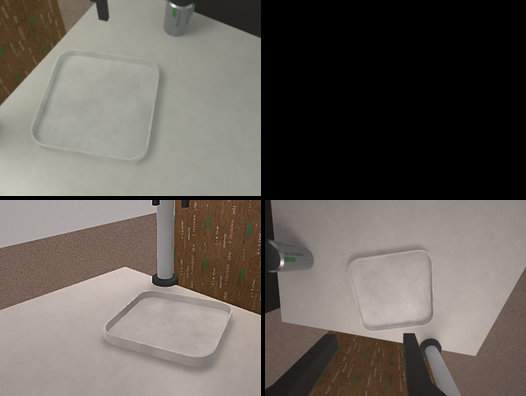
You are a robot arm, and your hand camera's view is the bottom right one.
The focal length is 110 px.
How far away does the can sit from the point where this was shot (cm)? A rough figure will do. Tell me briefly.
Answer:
Close to 26 cm.
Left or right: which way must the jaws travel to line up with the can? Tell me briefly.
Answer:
From what I can see, left.
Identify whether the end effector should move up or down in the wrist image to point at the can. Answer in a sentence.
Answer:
Shift up.
